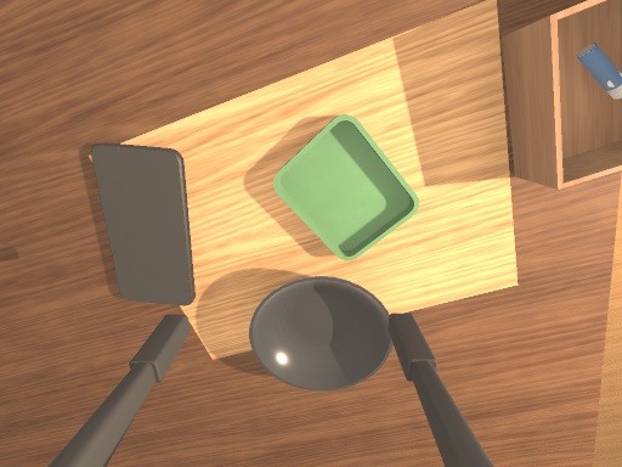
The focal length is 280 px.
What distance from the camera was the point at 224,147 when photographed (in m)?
0.231

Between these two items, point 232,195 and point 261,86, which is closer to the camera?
point 261,86

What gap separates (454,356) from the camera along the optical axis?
1.011ft

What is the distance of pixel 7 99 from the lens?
222mm

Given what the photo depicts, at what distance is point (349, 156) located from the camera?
0.228 m

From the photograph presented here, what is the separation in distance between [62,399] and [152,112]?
0.378m

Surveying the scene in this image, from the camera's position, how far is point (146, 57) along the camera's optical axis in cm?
20.8

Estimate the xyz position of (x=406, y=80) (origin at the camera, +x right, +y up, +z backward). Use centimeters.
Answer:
(7.1, 11.3, -20.9)

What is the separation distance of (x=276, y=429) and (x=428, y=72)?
0.423 metres

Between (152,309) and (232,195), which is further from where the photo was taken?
(152,309)

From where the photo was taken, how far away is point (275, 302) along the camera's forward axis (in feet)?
0.882

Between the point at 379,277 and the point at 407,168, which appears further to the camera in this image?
the point at 379,277

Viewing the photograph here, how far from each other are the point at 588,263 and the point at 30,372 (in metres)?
0.612

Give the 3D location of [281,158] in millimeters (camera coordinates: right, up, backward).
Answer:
(-25, 62, -233)

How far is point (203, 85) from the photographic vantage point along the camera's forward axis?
214 mm

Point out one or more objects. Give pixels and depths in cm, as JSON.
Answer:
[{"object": "bowl", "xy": [321, 333], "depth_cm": 29.6}, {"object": "tray", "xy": [346, 189], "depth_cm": 23.8}, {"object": "phone", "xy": [146, 221], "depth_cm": 24.9}, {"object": "battery", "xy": [601, 69], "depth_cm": 19.2}]

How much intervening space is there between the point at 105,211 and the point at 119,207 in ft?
0.047

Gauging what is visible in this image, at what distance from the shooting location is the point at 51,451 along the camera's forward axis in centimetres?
39.4
